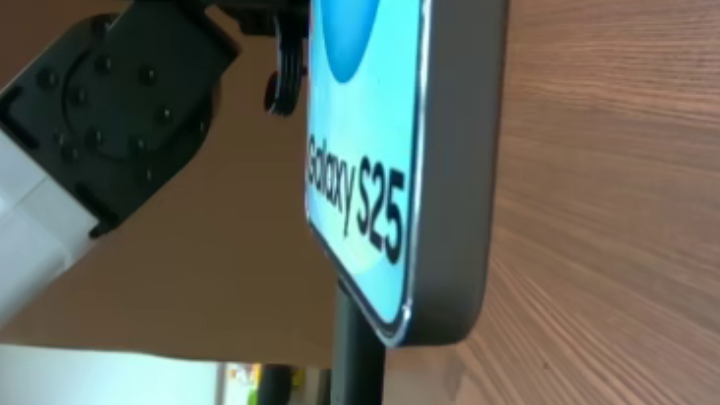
Tell which is farther away: the spot at pixel column 205, row 83 or the spot at pixel column 400, row 221. Answer: spot at pixel column 205, row 83
Give the depth of the spot at pixel column 614, row 101 relative to the camera. Report lengths in inches. Answer: 13.9
Give me the depth of the spot at pixel column 85, row 376. Report lengths in inches. Answer: 99.1
I'd like the distance from the camera to the spot at pixel column 28, row 122. Report lengths in inches. Answer: 8.4
Estimate the camera's range to the spot at pixel column 221, row 374. Report lengths in inches. Answer: 99.8
Estimate how far from the lens the spot at pixel column 628, row 370 is. Report lengths in inches. Answer: 12.6
